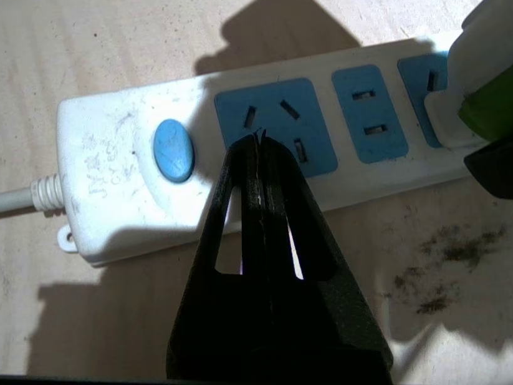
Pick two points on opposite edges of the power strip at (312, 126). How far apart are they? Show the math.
Actual size ≈ 13.8 cm
Endpoints: (62, 187), (449, 94)
Apparent size = √((449 - 62)² + (187 - 94)²) = 398 px
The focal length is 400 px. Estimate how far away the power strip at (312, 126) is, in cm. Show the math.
Depth = focal length × actual size / apparent size = 400 × 13.8 / 398 = 13.9 cm
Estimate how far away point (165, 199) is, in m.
0.134
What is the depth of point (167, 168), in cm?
13.0
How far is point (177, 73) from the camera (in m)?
0.180
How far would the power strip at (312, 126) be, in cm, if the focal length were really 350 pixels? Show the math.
Depth = focal length × actual size / apparent size = 350 × 13.8 / 398 = 12.1 cm
